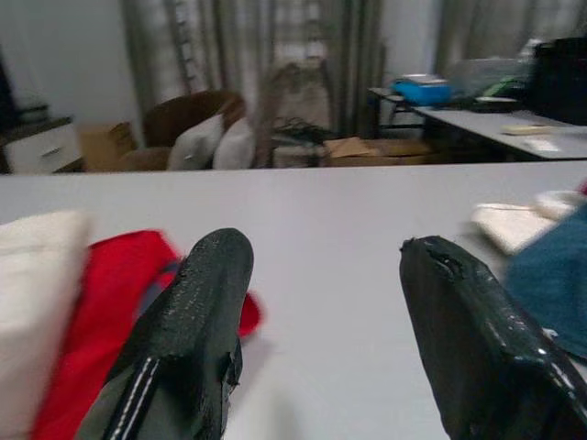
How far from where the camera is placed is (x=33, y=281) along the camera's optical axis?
0.263 metres

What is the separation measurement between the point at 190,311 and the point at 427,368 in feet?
0.183

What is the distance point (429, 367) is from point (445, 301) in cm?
1.8

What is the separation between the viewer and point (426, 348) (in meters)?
0.085

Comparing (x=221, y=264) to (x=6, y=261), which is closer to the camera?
(x=221, y=264)

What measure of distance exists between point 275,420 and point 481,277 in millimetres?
209

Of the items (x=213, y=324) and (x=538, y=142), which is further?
(x=538, y=142)

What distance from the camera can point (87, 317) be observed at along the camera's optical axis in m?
0.287

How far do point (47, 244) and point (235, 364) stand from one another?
0.964 feet

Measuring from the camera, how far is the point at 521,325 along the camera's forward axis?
62mm

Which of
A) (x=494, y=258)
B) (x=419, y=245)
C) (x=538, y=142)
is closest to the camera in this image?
(x=419, y=245)

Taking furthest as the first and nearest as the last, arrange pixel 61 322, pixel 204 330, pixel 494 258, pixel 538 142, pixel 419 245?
1. pixel 538 142
2. pixel 494 258
3. pixel 61 322
4. pixel 419 245
5. pixel 204 330

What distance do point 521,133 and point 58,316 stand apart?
3.738 feet

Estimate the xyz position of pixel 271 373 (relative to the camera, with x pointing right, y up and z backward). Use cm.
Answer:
(-1.9, -11.2, -27.1)

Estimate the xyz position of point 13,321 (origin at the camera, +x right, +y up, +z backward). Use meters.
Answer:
(-0.174, -0.063, -0.228)

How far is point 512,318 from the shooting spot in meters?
0.063

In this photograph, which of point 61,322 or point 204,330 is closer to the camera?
point 204,330

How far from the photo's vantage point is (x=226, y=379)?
75 mm

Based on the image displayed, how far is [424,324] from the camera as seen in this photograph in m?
0.085

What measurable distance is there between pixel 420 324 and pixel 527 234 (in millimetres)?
413

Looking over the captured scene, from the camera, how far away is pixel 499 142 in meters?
0.959

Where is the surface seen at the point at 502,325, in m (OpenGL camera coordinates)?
(0.035, -0.018, -0.062)

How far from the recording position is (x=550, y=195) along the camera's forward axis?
0.526m
